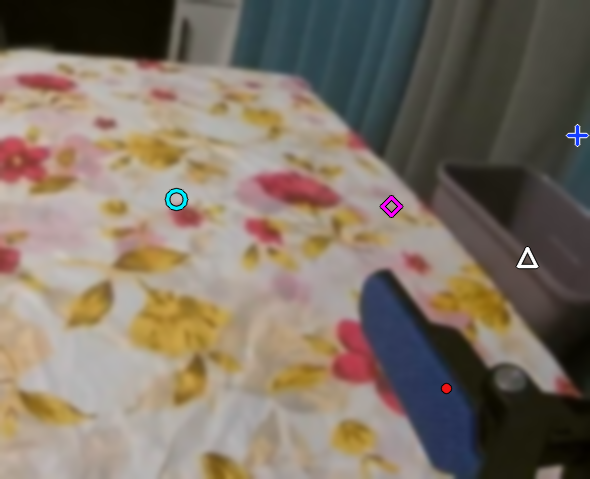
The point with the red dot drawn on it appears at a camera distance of 9 centimeters.
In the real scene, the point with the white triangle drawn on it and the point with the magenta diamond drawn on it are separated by 16 centimeters, point to point.
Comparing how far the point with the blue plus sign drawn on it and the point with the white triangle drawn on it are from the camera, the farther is the point with the blue plus sign drawn on it.
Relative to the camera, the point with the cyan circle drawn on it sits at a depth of 41 centimeters.
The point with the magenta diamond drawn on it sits 51 centimeters from the camera.
